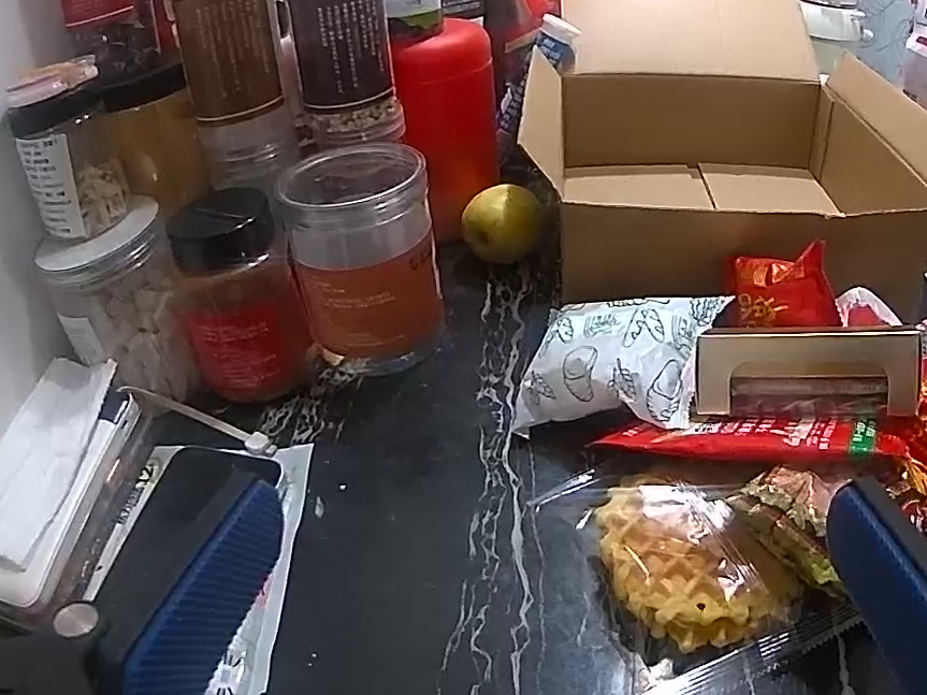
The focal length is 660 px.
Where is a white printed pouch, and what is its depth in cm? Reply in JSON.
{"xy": [617, 361], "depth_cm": 30.0}
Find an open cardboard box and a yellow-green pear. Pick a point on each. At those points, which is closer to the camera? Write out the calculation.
Open cardboard box: at (751, 162), depth: about 57.5 cm
Yellow-green pear: at (501, 223), depth: about 42.9 cm
Comparison: 42.9 < 57.5
Answer: yellow-green pear
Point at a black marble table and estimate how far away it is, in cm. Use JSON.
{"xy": [423, 635], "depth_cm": 23.7}
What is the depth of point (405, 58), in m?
0.400
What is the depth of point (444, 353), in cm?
38.2
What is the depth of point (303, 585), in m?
0.253
